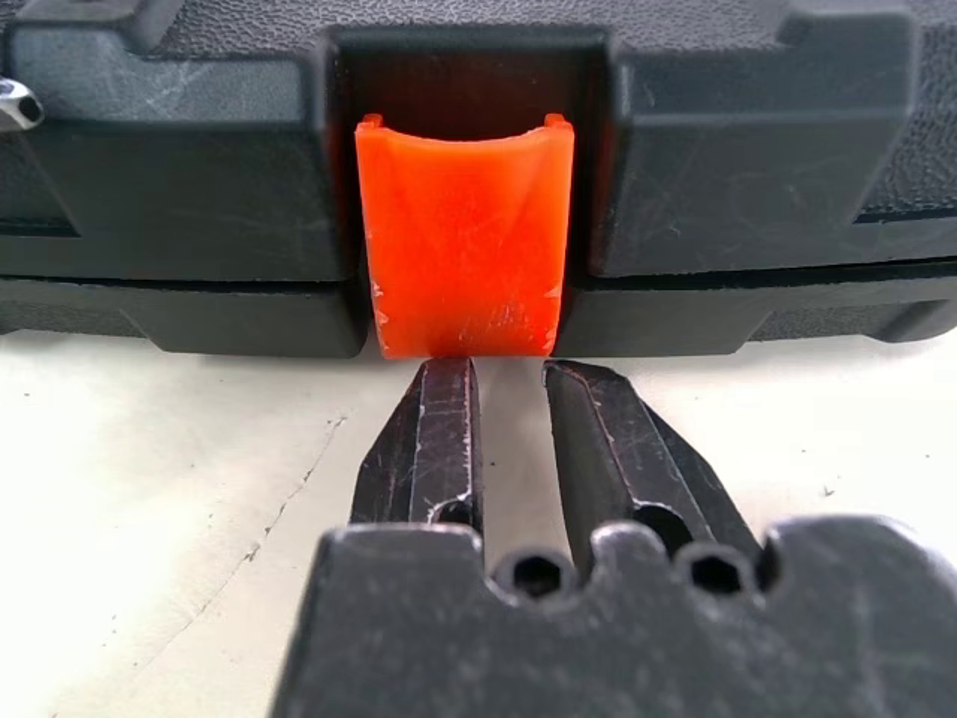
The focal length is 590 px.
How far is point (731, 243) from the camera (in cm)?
7.7
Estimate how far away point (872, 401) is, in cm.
11.4
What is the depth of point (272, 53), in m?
0.064
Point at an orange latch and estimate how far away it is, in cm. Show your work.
Pixel: (462, 240)
Opposite edges: (365, 236), (567, 236)
Size in pixels = 567 − 365 = 202 px
Actual size ≈ 2.6 cm
Distance = focal length × actual size ÷ size in pixels = 590 × 2.6 ÷ 202 = 7.6 cm
